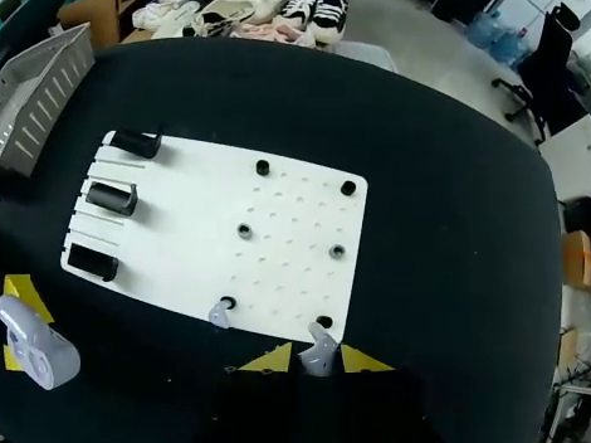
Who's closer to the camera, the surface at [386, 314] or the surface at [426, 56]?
The surface at [386, 314] is the nearer one.
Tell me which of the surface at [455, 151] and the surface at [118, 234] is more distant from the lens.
The surface at [455, 151] sits farther back.
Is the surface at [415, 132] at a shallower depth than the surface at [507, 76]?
yep
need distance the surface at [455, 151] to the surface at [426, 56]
My estimate is 1838mm.
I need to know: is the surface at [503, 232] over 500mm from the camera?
nope
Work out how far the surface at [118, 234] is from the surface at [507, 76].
Estimated: 2995mm.
